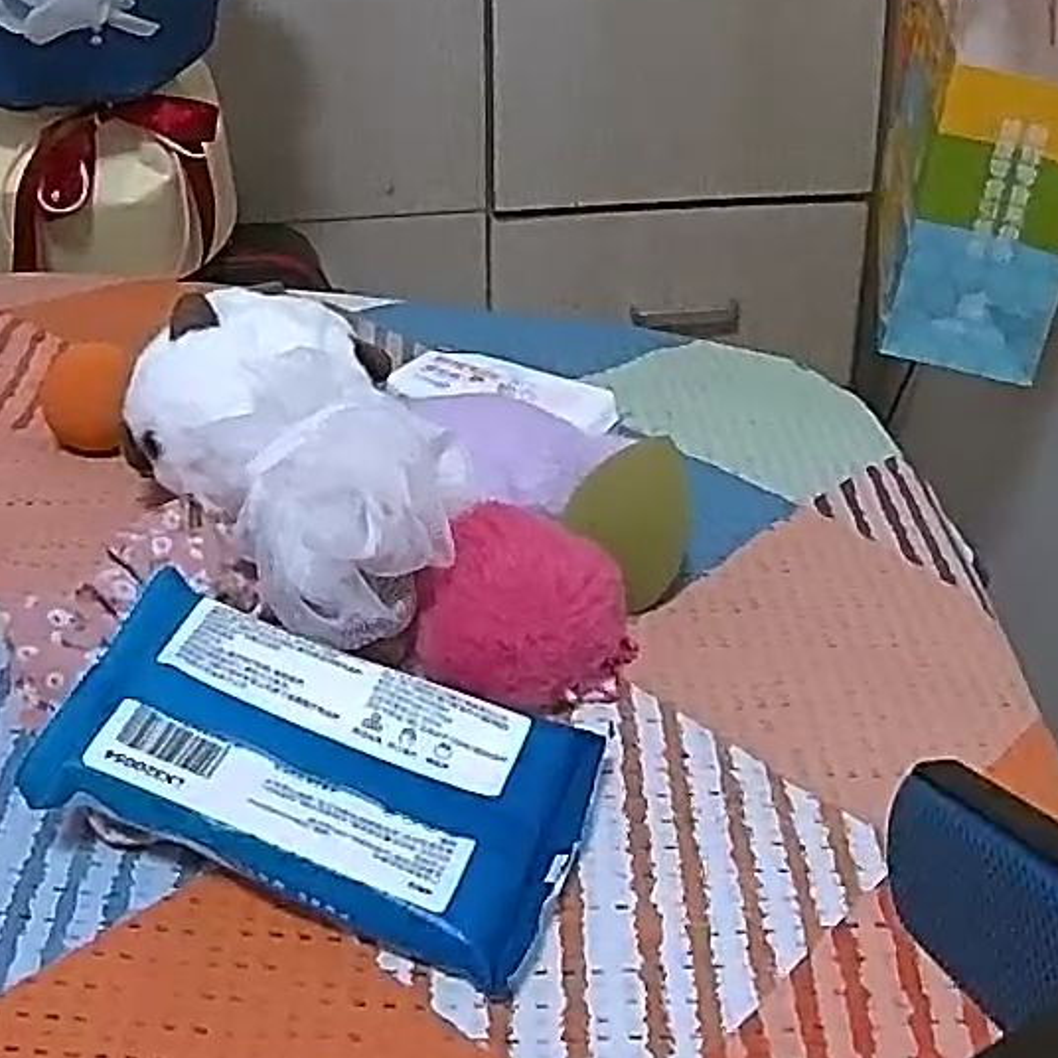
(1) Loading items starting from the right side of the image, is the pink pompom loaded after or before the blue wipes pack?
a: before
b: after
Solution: a
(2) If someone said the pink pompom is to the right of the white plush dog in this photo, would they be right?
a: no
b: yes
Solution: b
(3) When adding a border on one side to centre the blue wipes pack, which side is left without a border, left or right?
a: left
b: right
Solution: b
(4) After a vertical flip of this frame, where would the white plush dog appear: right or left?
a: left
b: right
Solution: a
